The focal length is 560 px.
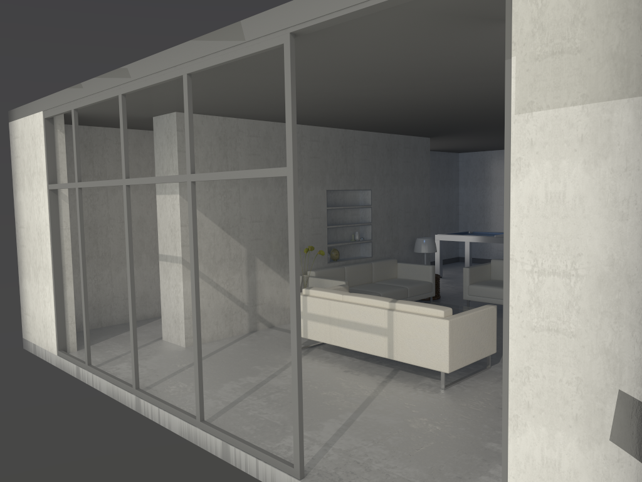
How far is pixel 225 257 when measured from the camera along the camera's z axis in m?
6.31

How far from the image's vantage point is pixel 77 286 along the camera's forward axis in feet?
22.2

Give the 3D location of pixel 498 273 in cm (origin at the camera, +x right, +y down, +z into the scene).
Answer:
(249, 46, 779)

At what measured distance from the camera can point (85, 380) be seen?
17.3ft

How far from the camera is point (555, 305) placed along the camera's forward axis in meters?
2.04

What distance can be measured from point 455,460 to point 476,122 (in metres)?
4.91

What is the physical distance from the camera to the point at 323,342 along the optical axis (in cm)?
604

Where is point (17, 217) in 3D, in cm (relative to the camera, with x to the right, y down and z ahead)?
(-347, -27, 636)

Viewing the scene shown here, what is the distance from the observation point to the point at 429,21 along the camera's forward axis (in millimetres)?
2894

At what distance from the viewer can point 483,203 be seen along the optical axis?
1239cm

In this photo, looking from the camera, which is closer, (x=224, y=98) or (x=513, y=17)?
(x=513, y=17)

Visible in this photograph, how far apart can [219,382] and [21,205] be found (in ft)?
10.7

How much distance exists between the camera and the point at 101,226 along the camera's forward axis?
6.95 m

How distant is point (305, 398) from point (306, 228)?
3109 mm

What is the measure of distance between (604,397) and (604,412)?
2.1 inches

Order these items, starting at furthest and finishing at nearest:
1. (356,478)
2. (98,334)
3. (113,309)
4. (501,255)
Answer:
1. (501,255)
2. (113,309)
3. (98,334)
4. (356,478)

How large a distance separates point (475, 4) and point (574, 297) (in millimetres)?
1482

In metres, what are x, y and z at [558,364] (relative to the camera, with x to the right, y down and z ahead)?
(0.88, 0.45, 2.05)

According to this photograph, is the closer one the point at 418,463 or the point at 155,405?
the point at 418,463

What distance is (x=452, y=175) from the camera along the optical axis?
1257 centimetres

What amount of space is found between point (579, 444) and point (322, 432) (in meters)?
2.08

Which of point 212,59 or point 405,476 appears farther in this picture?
point 212,59

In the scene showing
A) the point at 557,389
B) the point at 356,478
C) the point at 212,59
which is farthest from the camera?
the point at 212,59
